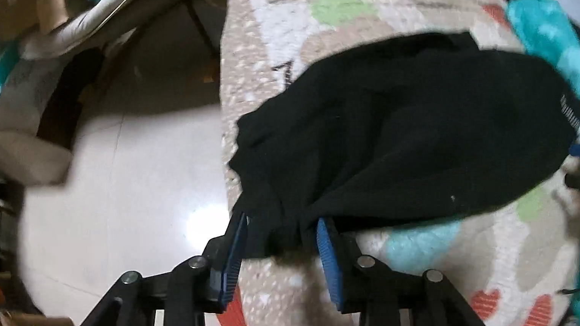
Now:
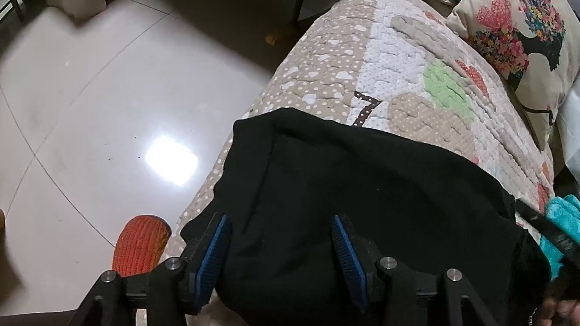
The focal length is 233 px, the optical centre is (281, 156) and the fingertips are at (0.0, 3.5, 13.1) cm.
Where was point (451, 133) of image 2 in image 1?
[361, 34]
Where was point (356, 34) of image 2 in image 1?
[249, 30]
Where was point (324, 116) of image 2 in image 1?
[264, 99]
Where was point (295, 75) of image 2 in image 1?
[232, 90]
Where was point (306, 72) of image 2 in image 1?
[237, 83]
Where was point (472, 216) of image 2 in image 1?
[425, 76]
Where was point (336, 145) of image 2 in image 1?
[287, 111]
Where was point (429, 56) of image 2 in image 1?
out of view
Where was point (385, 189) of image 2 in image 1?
[341, 112]
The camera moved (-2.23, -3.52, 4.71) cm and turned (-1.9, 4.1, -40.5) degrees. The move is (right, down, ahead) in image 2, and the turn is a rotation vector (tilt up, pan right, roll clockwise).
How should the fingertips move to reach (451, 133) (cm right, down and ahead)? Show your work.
Match in image 1: (361, 34)
Lens distortion: too large to triangulate
Depth by eye ≈ 18.8 cm
Right of the camera ≈ 17.0 cm
Down from the camera ≈ -2.3 cm
From the fingertips = (right, down, depth) − fingertips = (17.0, -2.3, 18.8) − (0.0, 3.5, 13.1) = (17.0, -5.8, 5.7) cm
Would closing now pinch that exact spot? no
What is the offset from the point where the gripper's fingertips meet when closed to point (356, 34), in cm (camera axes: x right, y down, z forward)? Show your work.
Match in image 1: (249, 30)
Lens distortion: too large to triangulate
Depth by eye ≈ 22.7 cm
Right of the camera ≈ 8.4 cm
Down from the camera ≈ -13.6 cm
From the fingertips = (right, down, depth) − fingertips = (8.4, -13.6, 22.7) − (0.0, 3.5, 13.1) = (8.4, -17.1, 9.6) cm
Would closing now pinch that exact spot? no
